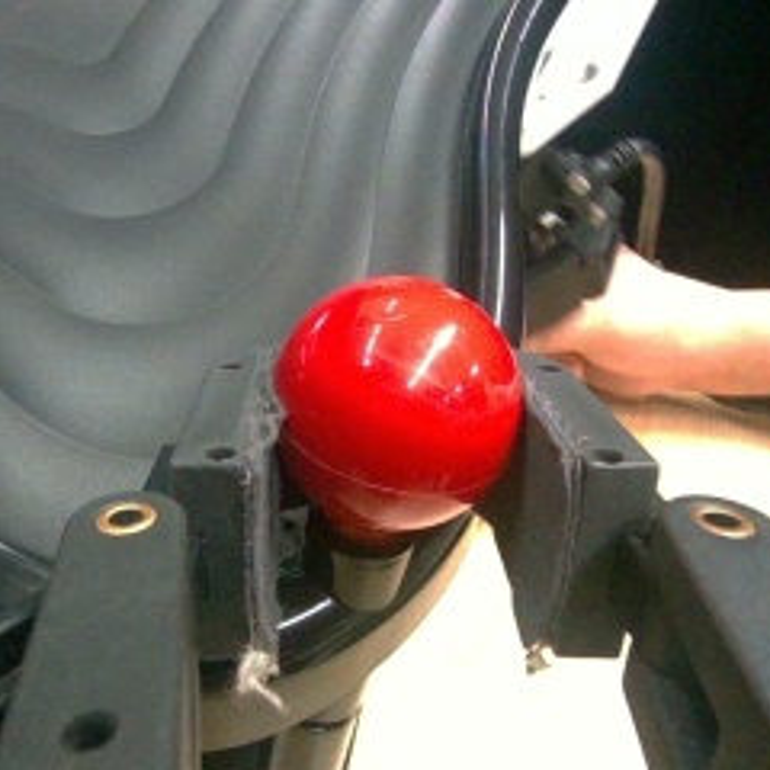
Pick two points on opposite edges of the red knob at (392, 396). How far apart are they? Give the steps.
True size ~ 3.3 cm
Edge pixels: (339, 289), (454, 519)
Apparent size = sqrt((454 - 339)**2 + (519 - 289)**2) = 257 px
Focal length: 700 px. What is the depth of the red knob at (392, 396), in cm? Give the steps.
Depth = focal length * true size / apparent size = 700 * 3.3 / 257 = 9.0 cm
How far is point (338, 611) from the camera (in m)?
0.10
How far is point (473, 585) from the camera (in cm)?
24.9
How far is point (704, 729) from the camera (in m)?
0.06
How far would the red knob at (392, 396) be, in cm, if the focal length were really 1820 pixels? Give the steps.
Depth = focal length * true size / apparent size = 1820 * 3.3 / 257 = 23.4 cm
